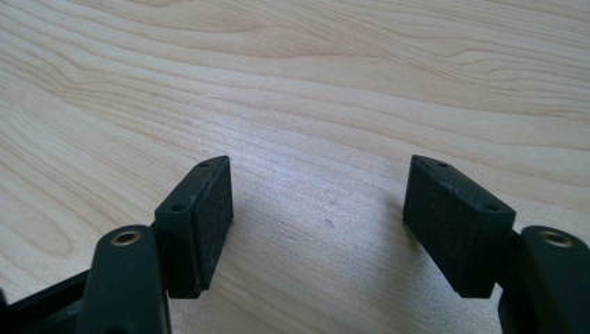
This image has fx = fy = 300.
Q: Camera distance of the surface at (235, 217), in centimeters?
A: About 11.2 centimeters.
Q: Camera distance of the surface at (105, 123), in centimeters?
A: About 13.2 centimeters.
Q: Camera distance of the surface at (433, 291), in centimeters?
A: About 9.8 centimeters.
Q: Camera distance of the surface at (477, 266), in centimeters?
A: About 6.7 centimeters.
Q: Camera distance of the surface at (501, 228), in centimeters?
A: About 6.4 centimeters.
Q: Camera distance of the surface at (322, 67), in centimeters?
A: About 14.5 centimeters.
